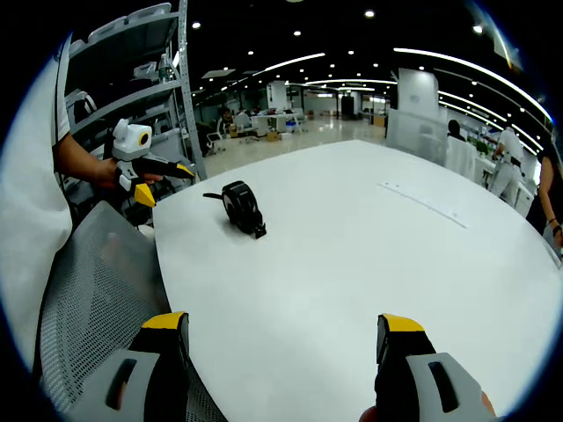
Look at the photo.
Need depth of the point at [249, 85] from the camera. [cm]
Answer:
Roughly 492.2 centimeters from the viewpoint.
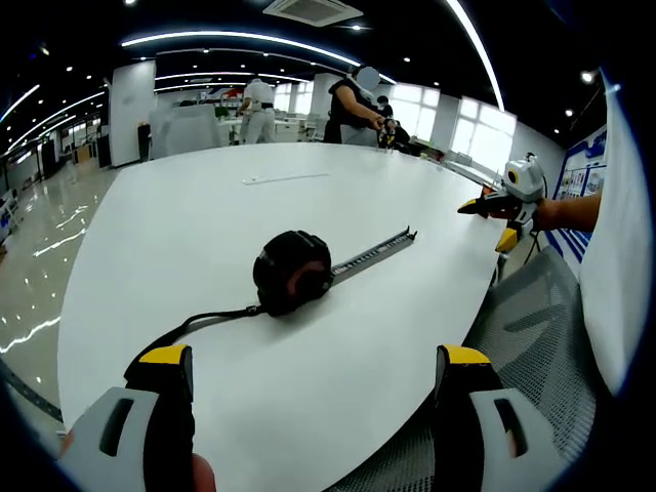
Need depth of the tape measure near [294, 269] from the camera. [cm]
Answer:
Roughly 19.8 centimeters from the viewpoint.
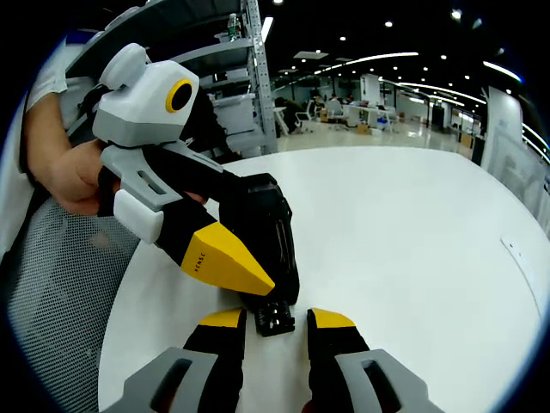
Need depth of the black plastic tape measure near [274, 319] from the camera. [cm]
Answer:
Roughly 11.7 centimeters from the viewpoint.
